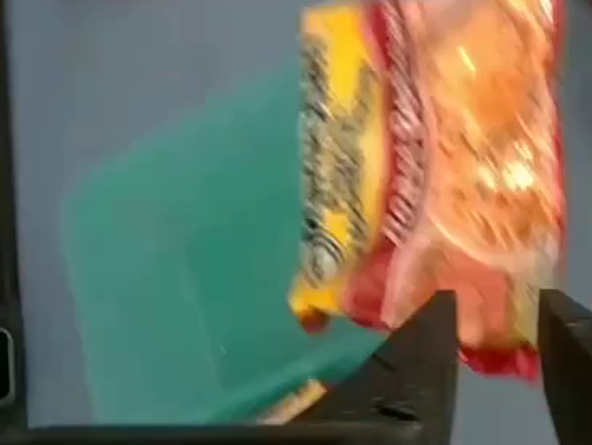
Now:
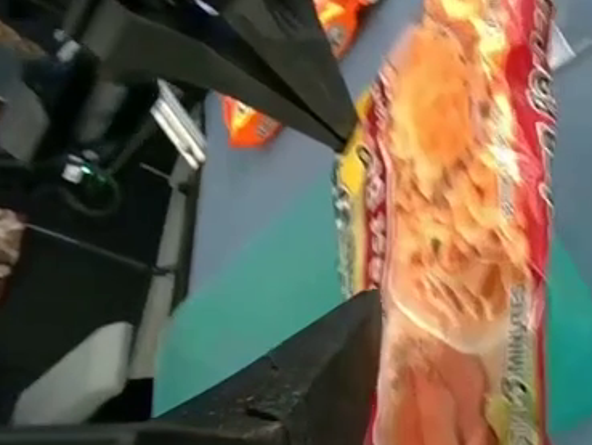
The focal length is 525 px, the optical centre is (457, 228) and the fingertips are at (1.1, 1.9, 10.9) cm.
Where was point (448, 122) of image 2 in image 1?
[501, 96]
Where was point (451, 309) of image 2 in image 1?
[487, 237]
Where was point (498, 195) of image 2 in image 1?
[537, 163]
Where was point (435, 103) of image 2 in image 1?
[490, 76]
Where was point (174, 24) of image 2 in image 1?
out of view
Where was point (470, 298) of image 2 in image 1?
[505, 232]
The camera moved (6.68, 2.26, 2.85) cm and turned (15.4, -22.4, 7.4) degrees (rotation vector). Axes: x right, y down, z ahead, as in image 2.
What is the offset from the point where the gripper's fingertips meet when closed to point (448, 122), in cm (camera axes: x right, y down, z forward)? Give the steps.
In image 1: (501, 96)
Lens distortion: small
Without the rotation = (501, 96) rotated by (-15.4, 22.4, -7.4) degrees = (711, 216)
Shift in x = 711 − 448 = 263 px
Pixels from centre = 711 − 457 = 254 px
Depth = (focal length × move right − pixels from centre × move ahead) ÷ shift = (525 × 6.68 − 254 × 2.85) ÷ 263 = (3507 − 723.9) ÷ 263 = 2783.1 ÷ 263 = 10.6 cm
Right of the camera = (x − centre x) × depth ÷ focal length = (448 − 457) × 10.6 ÷ 525 = -0.2 cm
Down from the camera = (y − centre y) × depth ÷ focal length = (122 − 228) × 10.6 ÷ 525 = -2.1 cm
Offset = (right, down, depth) − fingertips = (-0.2, -2.1, 10.6) − (1.1, 1.9, 10.9) = (-1.3, -4.0, -0.3) cm
Between the fingers? no
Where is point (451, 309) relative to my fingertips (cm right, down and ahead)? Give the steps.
In image 1: (487, 237)
Lens distortion: small
Without the rotation = (487, 237) rotated by (-15.4, 22.4, -7.4) degrees = (728, 374)
Shift in x = 728 − 451 = 277 px
Pixels from centre = 728 − 457 = 271 px
Depth = (focal length × move right − pixels from centre × move ahead) ÷ shift = (525 × 6.68 − 271 × 2.85) ÷ 277 = (3507 − 772.35) ÷ 277 = 2734.65 ÷ 277 = 9.9 cm
Right of the camera = (x − centre x) × depth ÷ focal length = (451 − 457) × 9.9 ÷ 525 = -0.1 cm
Down from the camera = (y − centre y) × depth ÷ focal length = (309 − 228) × 9.9 ÷ 525 = 1.5 cm
Offset = (right, down, depth) − fingertips = (-0.1, 1.5, 9.9) − (1.1, 1.9, 10.9) = (-1.2, -0.4, -1.0) cm
Between the fingers? yes
